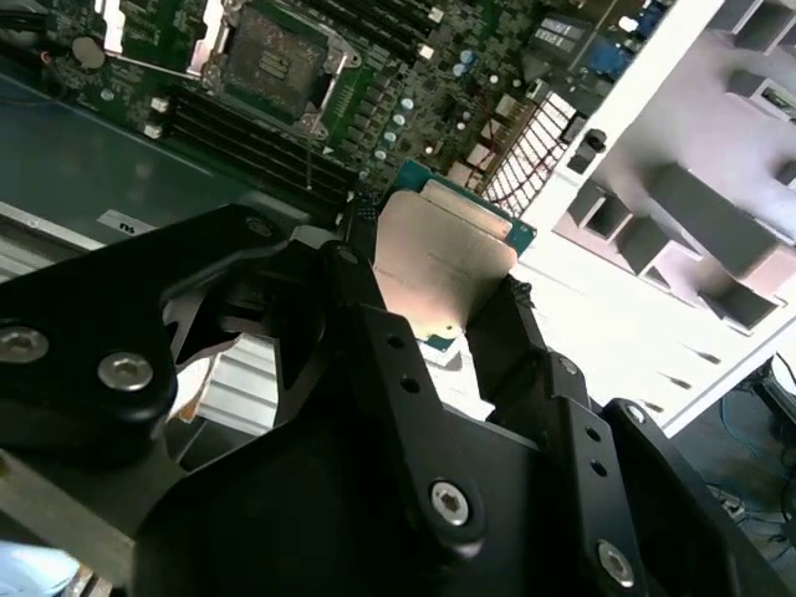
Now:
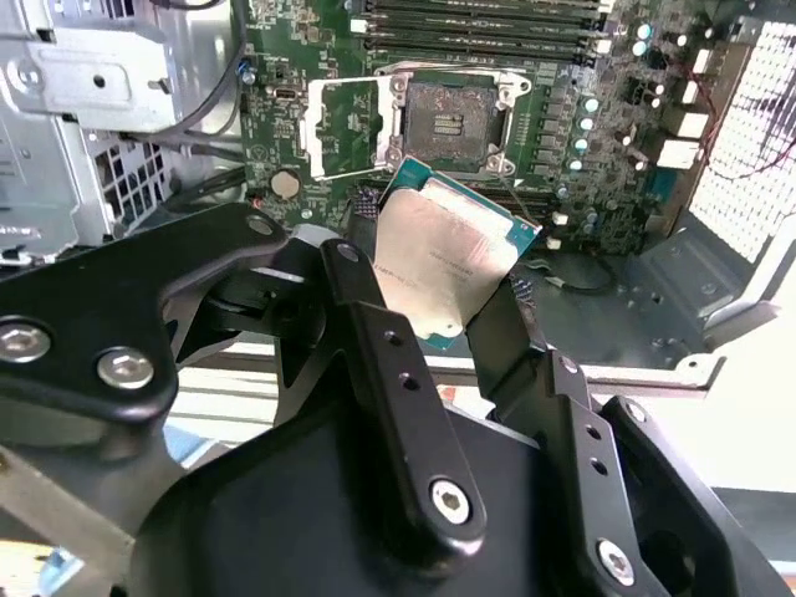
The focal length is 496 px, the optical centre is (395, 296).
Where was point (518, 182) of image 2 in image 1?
[327, 150]
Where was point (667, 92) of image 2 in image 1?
[476, 122]
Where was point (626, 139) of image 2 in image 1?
[428, 149]
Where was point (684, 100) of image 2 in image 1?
[483, 133]
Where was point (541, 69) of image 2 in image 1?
[374, 50]
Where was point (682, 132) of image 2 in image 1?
[469, 159]
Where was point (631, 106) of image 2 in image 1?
[442, 121]
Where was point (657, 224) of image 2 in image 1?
hidden
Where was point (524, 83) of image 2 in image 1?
[355, 58]
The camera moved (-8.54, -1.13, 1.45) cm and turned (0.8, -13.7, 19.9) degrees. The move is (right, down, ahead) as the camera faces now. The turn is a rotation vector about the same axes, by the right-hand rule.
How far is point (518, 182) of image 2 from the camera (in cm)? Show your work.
Match in image 1: (327, 150)
Lens distortion: small
Corrected for the turn = (327, 150) rotated by (-0.8, 13.7, -19.9) degrees = (400, 171)
Disparity in x = 400 - 518 = -118 px
Pixels from centre = 400 - 395 = 5 px
Depth = (focal length · move right - pixels from centre · move ahead) / disparity = (496 · (-8.54) - 5 · 1.45) / (-118) = (-4235.84 - 7.25) / (-118) = -4243.09 / (-118) = 36.0 cm
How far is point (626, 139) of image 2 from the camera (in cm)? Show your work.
Match in image 1: (428, 149)
Lens distortion: small
Corrected for the turn = (428, 149) rotated by (-0.8, 13.7, -19.9) degrees = (495, 128)
Disparity in x = 495 - 626 = -131 px
Pixels from centre = 495 - 395 = 100 px
Depth = (focal length · move right - pixels from centre · move ahead) / disparity = (496 · (-8.54) - 100 · 1.45) / (-131) = (-4235.84 - 145) / (-131) = -4380.84 / (-131) = 33.4 cm
